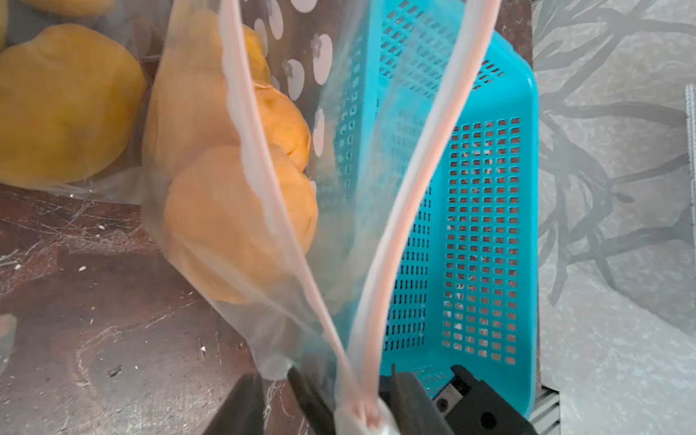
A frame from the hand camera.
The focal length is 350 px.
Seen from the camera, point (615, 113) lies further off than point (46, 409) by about 424mm.
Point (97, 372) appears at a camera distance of 215mm.
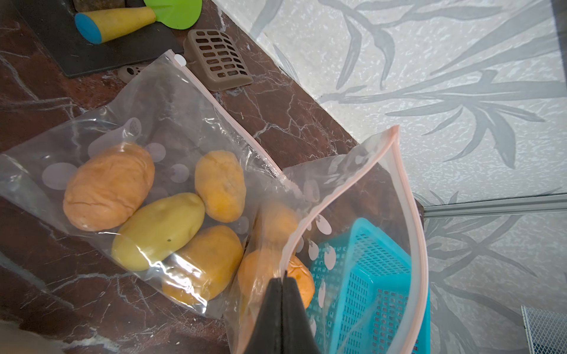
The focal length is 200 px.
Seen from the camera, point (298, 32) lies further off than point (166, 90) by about 128mm.
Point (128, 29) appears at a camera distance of 243mm.
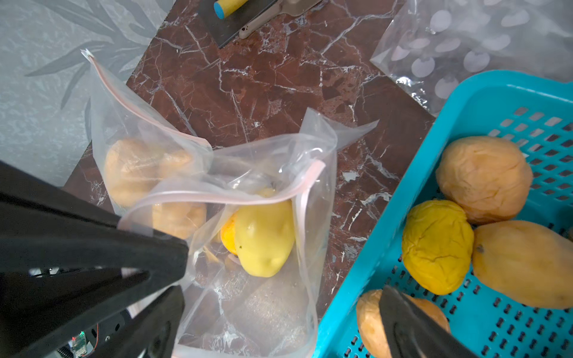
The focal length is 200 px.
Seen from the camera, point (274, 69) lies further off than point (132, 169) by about 97mm.
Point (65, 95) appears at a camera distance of 453mm.
